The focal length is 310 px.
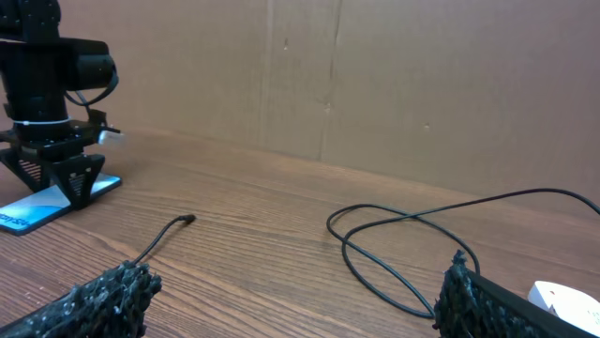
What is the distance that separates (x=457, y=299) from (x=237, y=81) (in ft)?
2.12

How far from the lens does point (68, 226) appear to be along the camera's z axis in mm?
399

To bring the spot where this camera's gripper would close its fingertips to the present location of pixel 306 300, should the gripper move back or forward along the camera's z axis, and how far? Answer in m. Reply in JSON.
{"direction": "forward", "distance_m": 0.226}

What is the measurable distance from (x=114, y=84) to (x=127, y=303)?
0.46 m

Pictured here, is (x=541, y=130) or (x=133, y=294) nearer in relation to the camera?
(x=133, y=294)

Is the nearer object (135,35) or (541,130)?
(541,130)

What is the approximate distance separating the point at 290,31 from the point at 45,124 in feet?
1.40

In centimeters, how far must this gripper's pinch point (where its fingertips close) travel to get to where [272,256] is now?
29.5

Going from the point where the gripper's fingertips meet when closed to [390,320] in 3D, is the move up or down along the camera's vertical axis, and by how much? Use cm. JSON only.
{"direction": "down", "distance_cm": 12.0}

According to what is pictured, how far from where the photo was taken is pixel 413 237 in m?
0.44

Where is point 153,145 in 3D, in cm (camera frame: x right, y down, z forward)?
(-31.7, -4.7, 66.7)

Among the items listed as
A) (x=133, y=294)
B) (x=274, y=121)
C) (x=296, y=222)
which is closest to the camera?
(x=133, y=294)

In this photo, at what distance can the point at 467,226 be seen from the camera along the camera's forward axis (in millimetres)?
474

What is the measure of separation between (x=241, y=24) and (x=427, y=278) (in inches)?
22.21

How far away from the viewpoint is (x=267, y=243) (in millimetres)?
400

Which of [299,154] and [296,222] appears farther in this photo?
[299,154]

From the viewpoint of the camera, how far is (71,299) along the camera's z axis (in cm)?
6.7

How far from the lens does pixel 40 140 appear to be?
38.7 centimetres

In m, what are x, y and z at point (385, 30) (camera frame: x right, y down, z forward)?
(0.157, -0.242, 0.537)

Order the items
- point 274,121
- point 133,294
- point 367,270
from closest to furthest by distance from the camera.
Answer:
point 133,294 < point 367,270 < point 274,121

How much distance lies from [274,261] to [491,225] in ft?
1.17

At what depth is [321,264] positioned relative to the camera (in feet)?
1.22

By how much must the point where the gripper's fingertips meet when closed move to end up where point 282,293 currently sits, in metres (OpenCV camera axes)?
(-0.016, 0.101, 0.233)

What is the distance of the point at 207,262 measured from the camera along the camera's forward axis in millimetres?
360

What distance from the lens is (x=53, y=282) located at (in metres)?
0.32

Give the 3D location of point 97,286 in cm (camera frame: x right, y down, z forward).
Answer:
(-4.8, 2.9, 7.3)

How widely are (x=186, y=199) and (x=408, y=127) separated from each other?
42.0 centimetres
